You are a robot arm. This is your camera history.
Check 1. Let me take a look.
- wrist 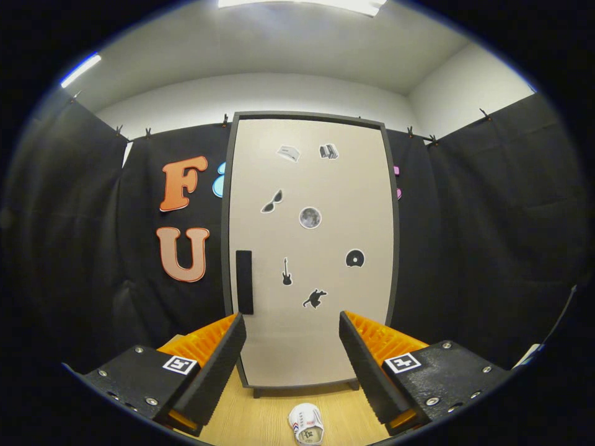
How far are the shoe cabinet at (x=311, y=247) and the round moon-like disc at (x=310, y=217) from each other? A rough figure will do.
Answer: 67 millimeters.
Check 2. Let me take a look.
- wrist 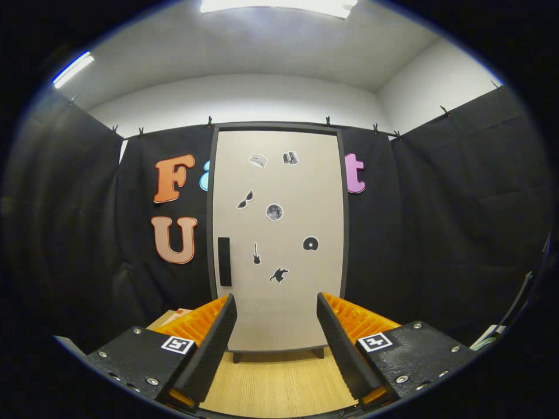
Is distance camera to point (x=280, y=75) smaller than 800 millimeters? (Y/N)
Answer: N.
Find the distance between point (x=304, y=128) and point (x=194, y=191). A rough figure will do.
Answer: 841 millimeters.
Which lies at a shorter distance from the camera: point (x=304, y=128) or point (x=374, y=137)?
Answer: Point (x=304, y=128).
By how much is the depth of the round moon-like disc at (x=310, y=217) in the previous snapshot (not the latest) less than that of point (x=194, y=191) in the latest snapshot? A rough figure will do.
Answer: 687 millimeters.
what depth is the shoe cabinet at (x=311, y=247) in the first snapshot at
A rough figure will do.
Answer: 384 millimeters.
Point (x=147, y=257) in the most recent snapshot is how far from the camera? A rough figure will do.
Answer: 979 millimeters.
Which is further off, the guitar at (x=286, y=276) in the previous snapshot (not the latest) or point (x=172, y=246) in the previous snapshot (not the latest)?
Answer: Point (x=172, y=246) in the previous snapshot (not the latest).
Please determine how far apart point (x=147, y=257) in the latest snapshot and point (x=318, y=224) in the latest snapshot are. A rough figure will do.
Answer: 1117 millimeters.
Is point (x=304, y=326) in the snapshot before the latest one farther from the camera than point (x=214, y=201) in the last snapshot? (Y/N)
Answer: N.
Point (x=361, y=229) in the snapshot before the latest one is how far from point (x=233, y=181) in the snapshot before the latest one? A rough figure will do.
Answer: 278 millimeters.
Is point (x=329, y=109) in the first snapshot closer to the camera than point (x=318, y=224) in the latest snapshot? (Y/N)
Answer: N.
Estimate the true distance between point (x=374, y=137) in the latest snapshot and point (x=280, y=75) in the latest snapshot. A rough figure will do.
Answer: 1284 millimeters.
